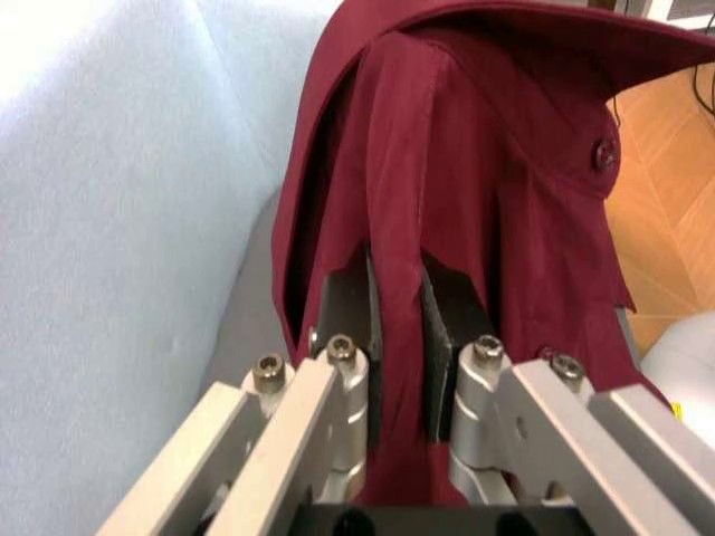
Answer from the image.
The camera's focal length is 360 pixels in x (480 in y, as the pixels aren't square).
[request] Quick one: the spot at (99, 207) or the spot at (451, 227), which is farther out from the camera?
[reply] The spot at (99, 207)
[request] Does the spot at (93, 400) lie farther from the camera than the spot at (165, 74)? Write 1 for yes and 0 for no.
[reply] 0
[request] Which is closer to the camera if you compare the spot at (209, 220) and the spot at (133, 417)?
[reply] The spot at (133, 417)
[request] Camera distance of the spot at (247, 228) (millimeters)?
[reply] Approximately 713 mm
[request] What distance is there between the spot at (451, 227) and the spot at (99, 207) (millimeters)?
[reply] Approximately 455 mm
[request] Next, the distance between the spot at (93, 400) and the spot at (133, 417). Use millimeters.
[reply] Approximately 59 mm
